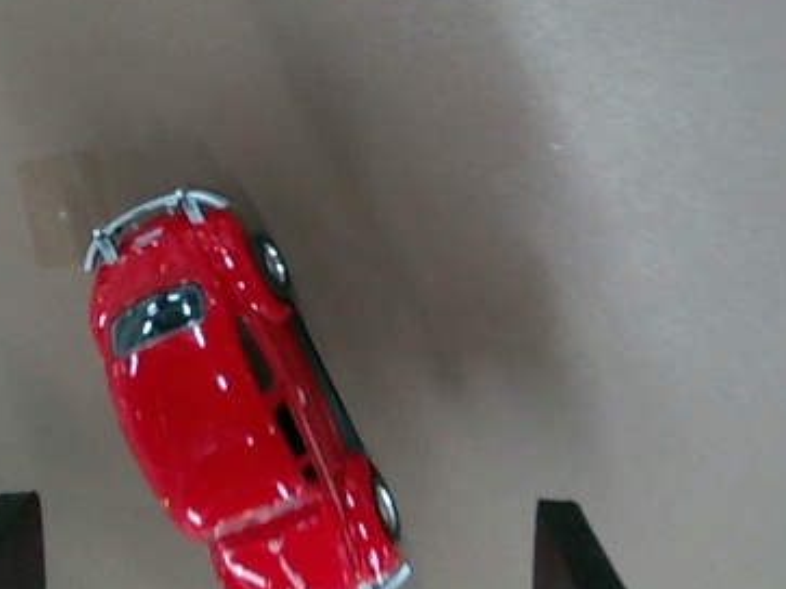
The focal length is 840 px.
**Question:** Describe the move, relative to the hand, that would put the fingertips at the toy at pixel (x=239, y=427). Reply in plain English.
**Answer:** Travel 0.5 in to the left, 0.5 in up and 0.7 in forward.

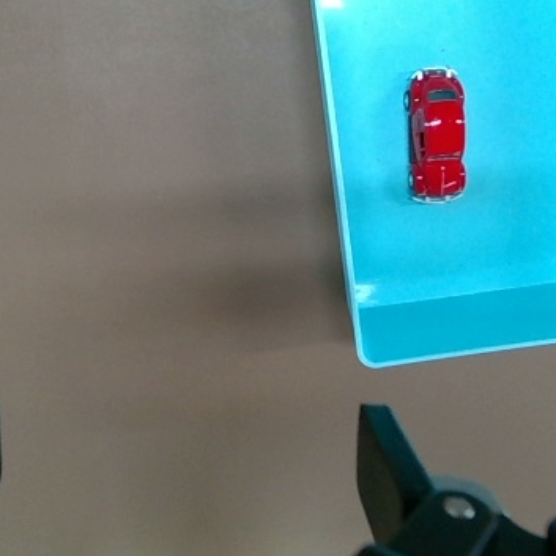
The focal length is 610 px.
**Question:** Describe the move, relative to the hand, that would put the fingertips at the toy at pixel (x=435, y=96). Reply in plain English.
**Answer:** Travel 7.3 in to the right, 4.0 in up and 13.6 in forward.

